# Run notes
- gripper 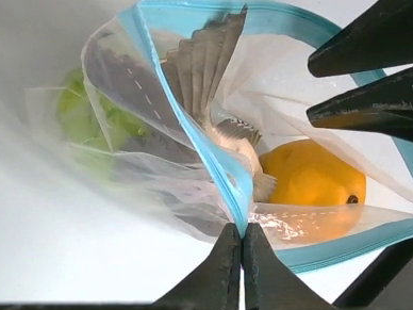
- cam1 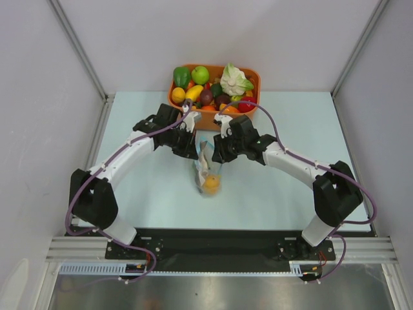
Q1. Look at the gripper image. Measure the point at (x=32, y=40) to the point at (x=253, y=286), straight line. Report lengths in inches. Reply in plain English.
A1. From the point at (x=32, y=40) to the point at (x=253, y=286) it is 8.2 inches.

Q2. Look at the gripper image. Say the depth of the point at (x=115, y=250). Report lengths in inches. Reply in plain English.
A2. The distance between the lens and the point at (x=115, y=250) is 10.9 inches.

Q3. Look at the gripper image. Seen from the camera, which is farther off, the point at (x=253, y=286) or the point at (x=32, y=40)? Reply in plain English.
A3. Of the point at (x=253, y=286) and the point at (x=32, y=40), the one farther from the camera is the point at (x=32, y=40).

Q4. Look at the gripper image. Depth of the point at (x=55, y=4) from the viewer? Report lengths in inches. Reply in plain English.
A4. By my estimate, the point at (x=55, y=4) is 9.5 inches from the camera.

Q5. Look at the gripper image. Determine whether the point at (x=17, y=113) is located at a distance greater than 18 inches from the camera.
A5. no

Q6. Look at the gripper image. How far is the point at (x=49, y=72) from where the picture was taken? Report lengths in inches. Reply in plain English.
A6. Looking through the camera, the point at (x=49, y=72) is about 9.7 inches away.

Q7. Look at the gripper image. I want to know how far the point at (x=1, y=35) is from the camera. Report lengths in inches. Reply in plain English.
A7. Relative to the camera, the point at (x=1, y=35) sits at a depth of 9.3 inches.

